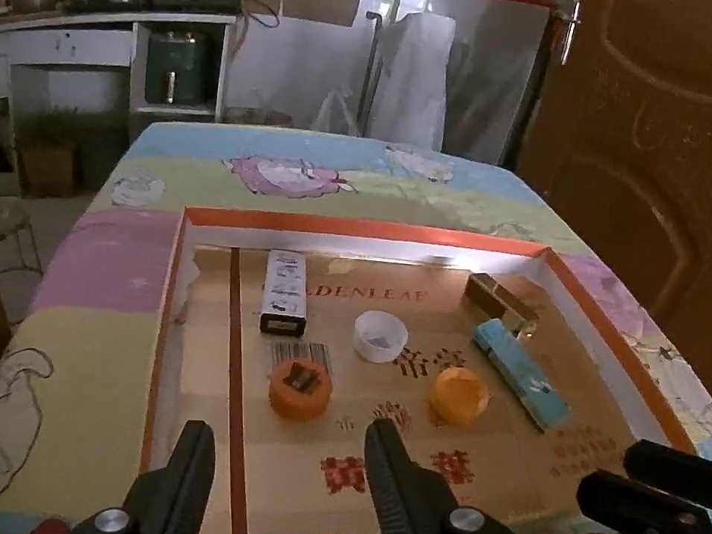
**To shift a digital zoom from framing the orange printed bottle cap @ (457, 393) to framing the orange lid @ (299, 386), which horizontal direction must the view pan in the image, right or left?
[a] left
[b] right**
[a]

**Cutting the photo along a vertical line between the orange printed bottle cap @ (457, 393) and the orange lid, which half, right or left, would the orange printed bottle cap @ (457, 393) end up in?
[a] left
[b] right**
[b]

